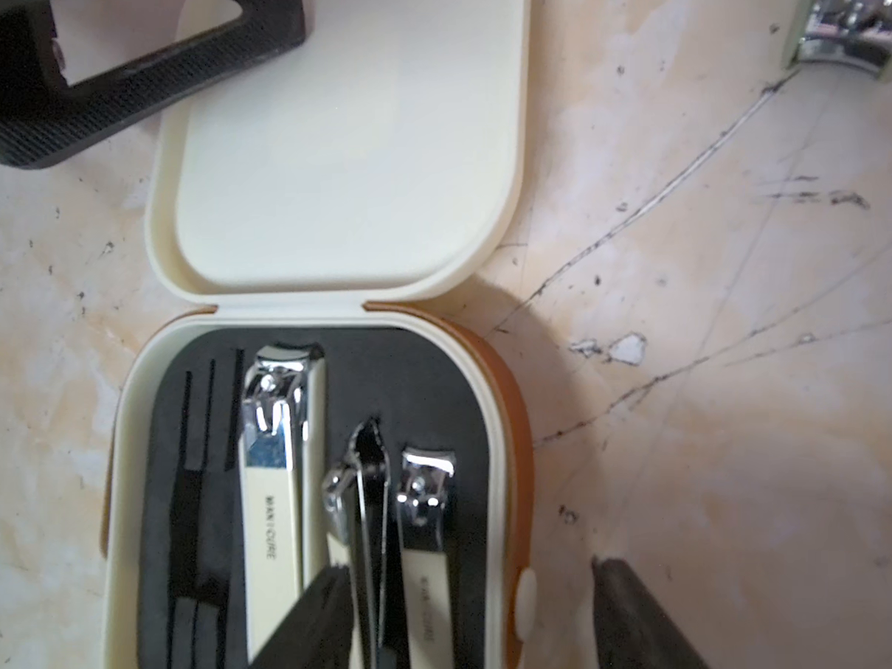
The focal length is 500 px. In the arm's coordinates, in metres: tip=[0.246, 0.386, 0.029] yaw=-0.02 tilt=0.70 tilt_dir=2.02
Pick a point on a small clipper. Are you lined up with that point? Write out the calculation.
Small clipper: at (429, 580)
Going straight down, the gripper lands at: (467, 606)
Error right in the picture ≈ -0.008 m
Error up in the picture ≈ 0.004 m
Picture right, in the arm's axes = (cos(yaw), sin(yaw)) = (cos(-0.02), sin(-0.02)) = (1.000, -0.020)
Picture up, in the arm's axes = (-sin(yaw), cos(yaw)) = (0.020, 1.000)
Move = error right · picture right + error up · picture up = -0.008 · (1.000, -0.020) + 0.004 · (0.020, 1.000) = (-0.008, 0.004) m
Goal = tip + move = (0.246, 0.386) + (-0.008, 0.004) = (0.238, 0.390) m
Length of the move = √((-0.008)² + 0.004²) = 0.009 m
Lined up (within 0.02 m)? 0.009 < 0.02, so yes
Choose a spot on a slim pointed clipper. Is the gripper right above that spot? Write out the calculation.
Slim pointed clipper: at (366, 543)
Going straight down, the gripper lands at: (467, 606)
Error right in the picture ≈ -0.022 m
Error up in the picture ≈ 0.009 m
Picture right, in the arm's axes = (cos(yaw), sin(yaw)) = (cos(-0.02), sin(-0.02)) = (1.000, -0.020)
Picture up, in the arm's axes = (-sin(yaw), cos(yaw)) = (0.020, 1.000)
Move = error right · picture right + error up · picture up = -0.022 · (1.000, -0.020) + 0.009 · (0.020, 1.000) = (-0.022, 0.009) m
Goal = tip + move = (0.246, 0.386) + (-0.022, 0.009) = (0.224, 0.395) m
Length of the move = √((-0.022)² + 0.009²) = 0.024 m
Lined up (within 0.02 m)? 0.024 ≥ 0.02, so no
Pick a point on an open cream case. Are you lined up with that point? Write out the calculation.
Open cream case: at (130, 472)
Going straight down, the gripper lands at: (467, 606)
Error right in the picture ≈ -0.091 m
Error up in the picture ≈ 0.020 m
Picture right, in the arm's axes = (cos(yaw), sin(yaw)) = (cos(-0.02), sin(-0.02)) = (1.000, -0.020)
Picture up, in the arm's axes = (-sin(yaw), cos(yaw)) = (0.020, 1.000)
Move = error right · picture right + error up · picture up = -0.091 · (1.000, -0.020) + 0.020 · (0.020, 1.000) = (-0.091, 0.022) m
Goal = tip + move = (0.246, 0.386) + (-0.091, 0.022) = (0.155, 0.408) m
Length of the move = √((-0.091)² + 0.022²) = 0.094 m
Lined up (within 0.02 m)? 0.094 ≥ 0.02, so no
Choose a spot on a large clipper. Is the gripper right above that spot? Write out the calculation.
Large clipper: at (275, 503)
Going straight down, the gripper lands at: (467, 606)
Error right in the picture ≈ -0.043 m
Error up in the picture ≈ 0.016 m
Picture right, in the arm's axes = (cos(yaw), sin(yaw)) = (cos(-0.02), sin(-0.02)) = (1.000, -0.020)
Picture up, in the arm's axes = (-sin(yaw), cos(yaw)) = (0.020, 1.000)
Move = error right · picture right + error up · picture up = -0.043 · (1.000, -0.020) + 0.016 · (0.020, 1.000) = (-0.043, 0.017) m
Goal = tip + move = (0.246, 0.386) + (-0.043, 0.017) = (0.203, 0.403) m
Length of the move = √((-0.043)² + 0.017²) = 0.046 m
Lined up (within 0.02 m)? 0.046 ≥ 0.02, so no
